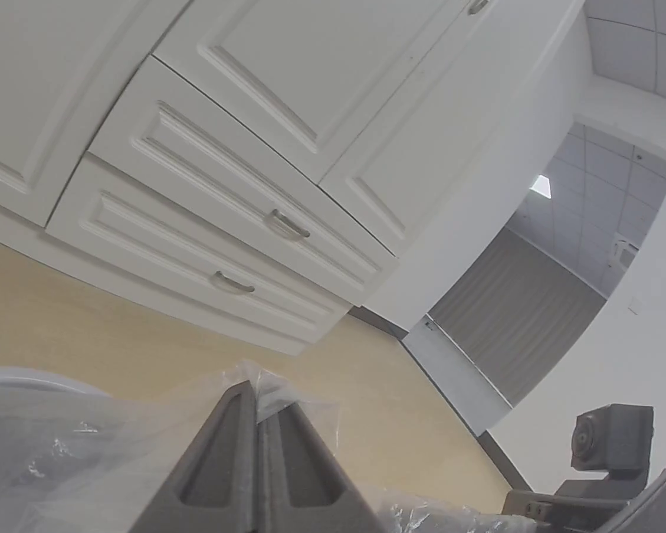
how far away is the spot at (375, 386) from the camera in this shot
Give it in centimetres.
about 131.7 centimetres
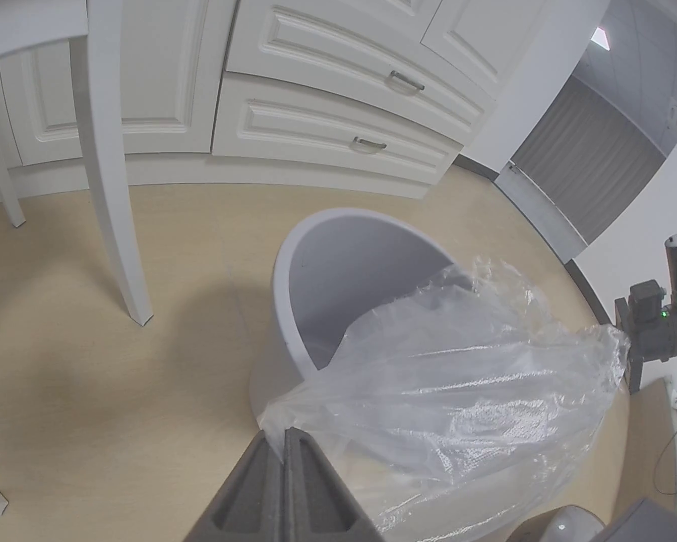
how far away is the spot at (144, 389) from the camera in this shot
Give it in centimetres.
about 24.6 centimetres
